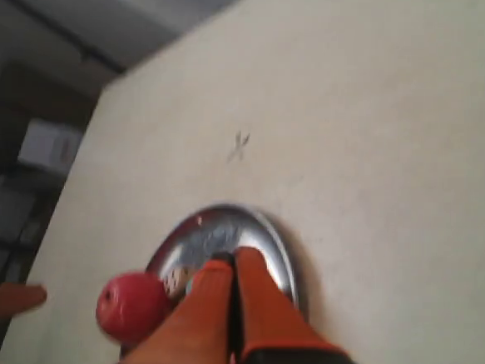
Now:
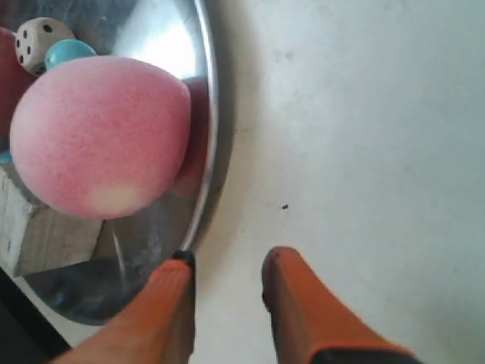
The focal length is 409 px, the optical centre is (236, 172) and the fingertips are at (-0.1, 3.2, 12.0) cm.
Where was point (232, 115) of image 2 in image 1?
[306, 303]
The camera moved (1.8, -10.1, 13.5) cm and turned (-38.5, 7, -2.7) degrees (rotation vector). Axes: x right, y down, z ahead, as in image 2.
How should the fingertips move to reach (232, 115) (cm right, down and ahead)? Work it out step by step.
Same point in image 1: (306, 303)
Lens distortion: small
Corrected for the turn = (306, 303) rotated by (38.5, -7, 2.7) degrees = (255, 19)
Disparity in y = 19 - 115 = -96 px
Pixels from centre = 19 - 172 = -153 px
Depth = (focal length * move down - pixels from centre * move ahead) / disparity = (409 * (-10.1) - (-153) * 13.5) / (-96) = (-4130.9 - (-2065.5)) / (-96) = -2065.4 / (-96) = 21.5 cm
Right of the camera = (x - centre x) * depth / focal length = (232 - 236) * 21.5 / 409 = -0.2 cm
Down from the camera = (y - centre y) * depth / focal length = (115 - 172) * 21.5 / 409 = -3.0 cm
Offset = (right, down, depth) - fingertips = (-0.2, -3.0, 21.5) - (-0.1, 3.2, 12.0) = (-0.1, -6.2, 9.5) cm
Would the fingertips close on that exact spot? no
